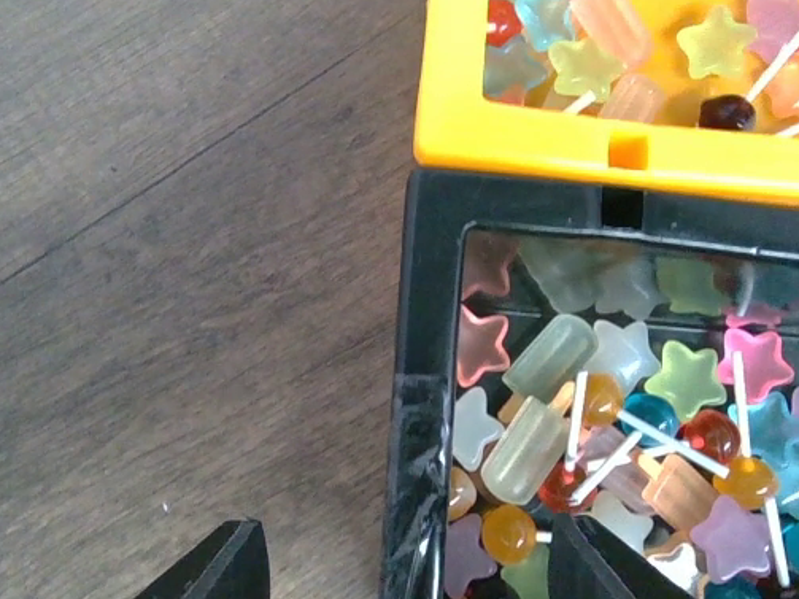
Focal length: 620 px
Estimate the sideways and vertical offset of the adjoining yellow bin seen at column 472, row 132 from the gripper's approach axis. 1.0 cm right, 5.8 cm up
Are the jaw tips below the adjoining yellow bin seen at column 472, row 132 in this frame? Yes
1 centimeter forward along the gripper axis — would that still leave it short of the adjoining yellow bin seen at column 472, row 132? Yes
